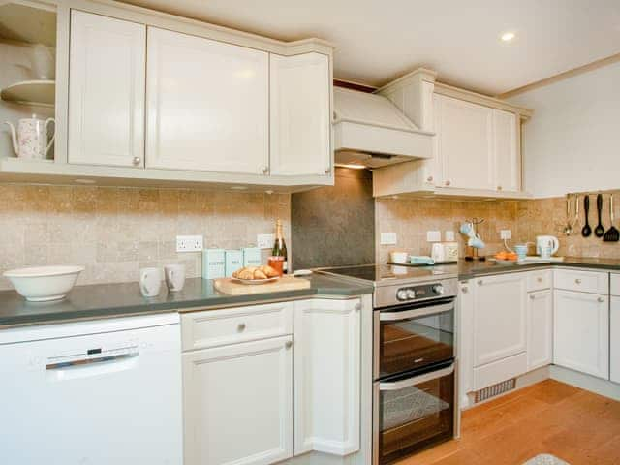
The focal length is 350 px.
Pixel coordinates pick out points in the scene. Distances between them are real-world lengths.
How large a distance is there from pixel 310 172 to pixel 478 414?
1906mm

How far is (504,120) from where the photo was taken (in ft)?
9.57

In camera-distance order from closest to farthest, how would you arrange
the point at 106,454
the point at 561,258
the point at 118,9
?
the point at 106,454
the point at 118,9
the point at 561,258

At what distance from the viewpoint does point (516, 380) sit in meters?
2.61

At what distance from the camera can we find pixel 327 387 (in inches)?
67.2

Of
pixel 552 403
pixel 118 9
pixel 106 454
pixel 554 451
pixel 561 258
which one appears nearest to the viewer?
pixel 106 454

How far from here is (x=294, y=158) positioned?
1.95 metres

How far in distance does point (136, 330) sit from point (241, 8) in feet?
5.13

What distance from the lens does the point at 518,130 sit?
9.91ft

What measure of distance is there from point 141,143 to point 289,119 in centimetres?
77

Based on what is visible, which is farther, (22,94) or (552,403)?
(552,403)

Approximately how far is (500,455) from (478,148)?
2.05 m

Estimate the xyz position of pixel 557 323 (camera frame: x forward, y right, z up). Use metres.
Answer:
(2.70, 1.89, -0.69)

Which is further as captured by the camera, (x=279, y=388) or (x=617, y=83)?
(x=617, y=83)

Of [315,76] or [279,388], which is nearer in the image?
[279,388]

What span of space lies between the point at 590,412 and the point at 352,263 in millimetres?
1801

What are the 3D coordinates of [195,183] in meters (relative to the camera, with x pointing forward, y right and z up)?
(1.81, -0.59, 0.25)

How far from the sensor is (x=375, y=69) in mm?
2441

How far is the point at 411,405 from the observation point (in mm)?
1893

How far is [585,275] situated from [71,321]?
10.1 feet

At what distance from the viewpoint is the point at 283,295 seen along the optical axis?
1635 millimetres

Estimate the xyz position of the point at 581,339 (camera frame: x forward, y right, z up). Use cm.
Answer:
(256, 197, -78)

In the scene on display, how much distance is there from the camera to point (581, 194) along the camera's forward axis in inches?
116
